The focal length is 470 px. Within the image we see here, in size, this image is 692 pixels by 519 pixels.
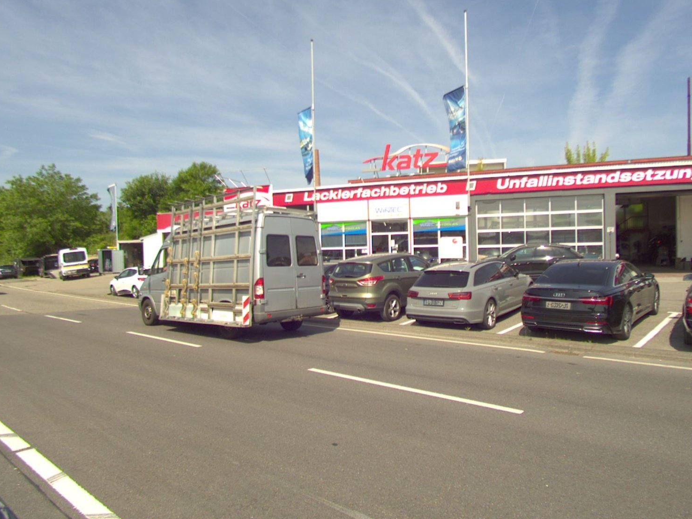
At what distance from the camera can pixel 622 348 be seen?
7702mm

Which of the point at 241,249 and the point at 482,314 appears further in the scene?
the point at 482,314

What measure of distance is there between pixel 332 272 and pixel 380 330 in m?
2.33

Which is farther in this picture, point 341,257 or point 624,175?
point 624,175

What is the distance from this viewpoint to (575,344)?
26.8 feet

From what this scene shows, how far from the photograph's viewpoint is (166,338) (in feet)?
32.5

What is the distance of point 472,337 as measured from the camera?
922cm

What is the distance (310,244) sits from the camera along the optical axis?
34.2 ft

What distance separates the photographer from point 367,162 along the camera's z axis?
29.1m

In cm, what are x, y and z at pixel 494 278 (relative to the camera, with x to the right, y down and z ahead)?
(353, 43, 1107)

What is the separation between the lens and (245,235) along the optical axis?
30.7 ft

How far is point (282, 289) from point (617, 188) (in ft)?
56.1

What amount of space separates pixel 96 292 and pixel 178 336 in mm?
19170

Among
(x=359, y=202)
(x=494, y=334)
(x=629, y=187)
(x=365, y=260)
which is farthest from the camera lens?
(x=359, y=202)

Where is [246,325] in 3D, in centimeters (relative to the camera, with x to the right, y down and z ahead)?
(-188, 122, 889)

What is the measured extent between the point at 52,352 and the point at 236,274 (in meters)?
3.51

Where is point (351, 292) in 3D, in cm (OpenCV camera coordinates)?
(11, 64, 944)

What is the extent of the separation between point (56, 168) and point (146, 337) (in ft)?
184

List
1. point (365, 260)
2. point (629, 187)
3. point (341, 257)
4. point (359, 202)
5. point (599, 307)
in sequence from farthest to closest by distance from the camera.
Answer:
point (359, 202), point (629, 187), point (365, 260), point (341, 257), point (599, 307)

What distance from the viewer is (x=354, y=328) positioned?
11133 mm

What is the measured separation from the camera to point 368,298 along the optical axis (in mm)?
11619

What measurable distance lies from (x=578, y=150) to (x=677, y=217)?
13.1 meters

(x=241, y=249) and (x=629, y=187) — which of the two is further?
(x=629, y=187)
